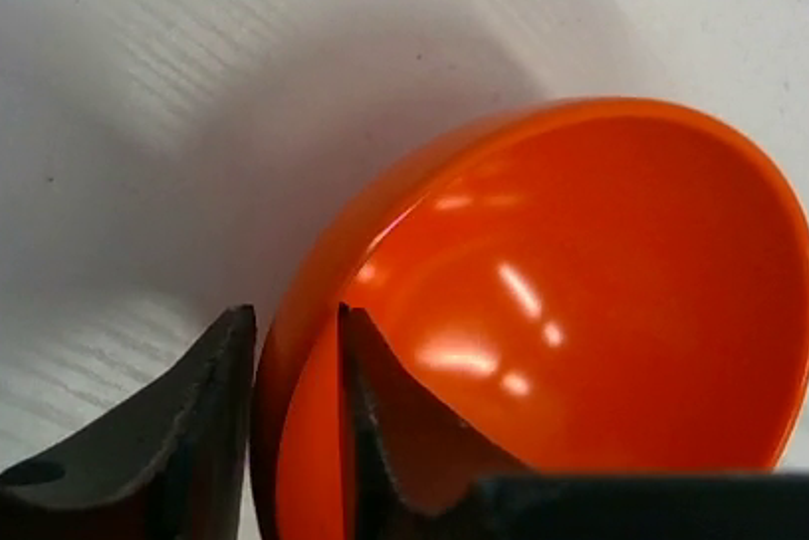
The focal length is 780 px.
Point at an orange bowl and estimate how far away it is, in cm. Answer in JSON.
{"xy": [589, 269], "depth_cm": 16.5}
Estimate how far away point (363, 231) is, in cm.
11.6
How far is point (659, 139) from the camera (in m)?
0.140
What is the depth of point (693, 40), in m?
0.188
